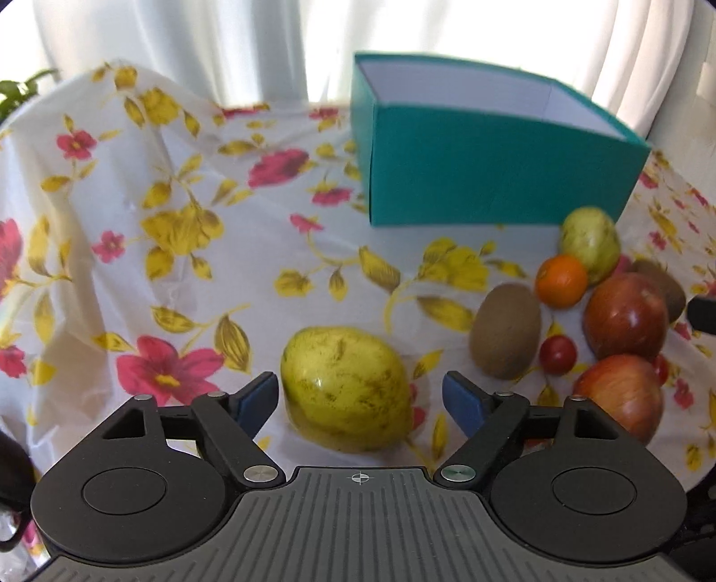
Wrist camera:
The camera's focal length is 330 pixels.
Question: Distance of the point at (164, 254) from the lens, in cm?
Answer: 23.6 centimetres

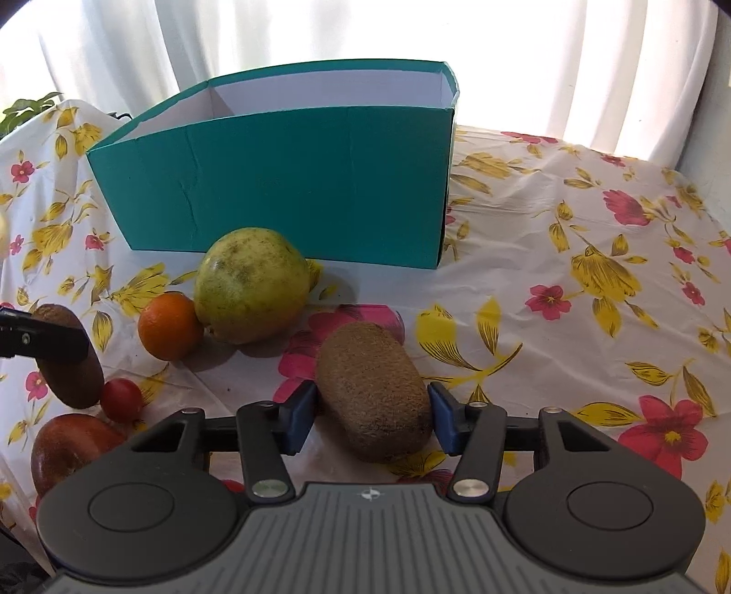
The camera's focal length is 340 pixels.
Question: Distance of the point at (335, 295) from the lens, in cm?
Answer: 21.4 centimetres

